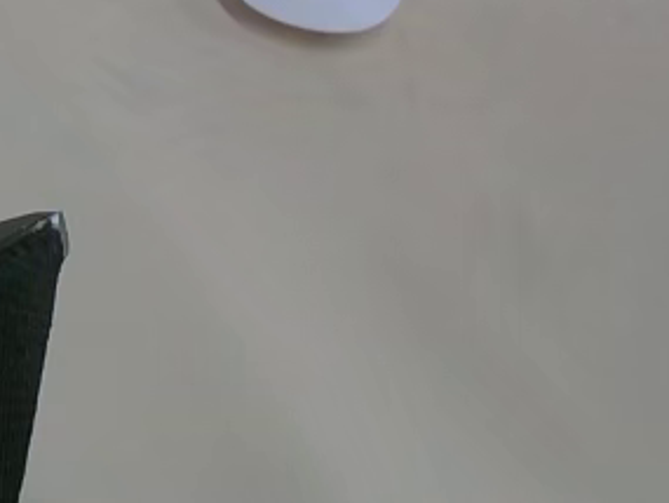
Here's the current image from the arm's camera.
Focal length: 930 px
If I'm looking through this camera, how far away is pixel (374, 179)?
Answer: 0.227 m
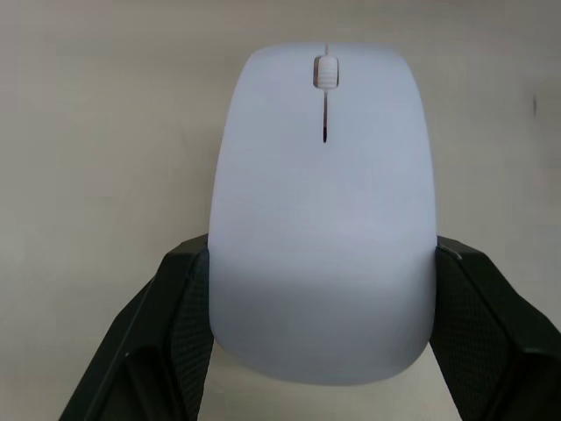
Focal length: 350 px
If I'm looking through this camera, how far away is the mouse at pixel (323, 210)?
Answer: 0.080 m
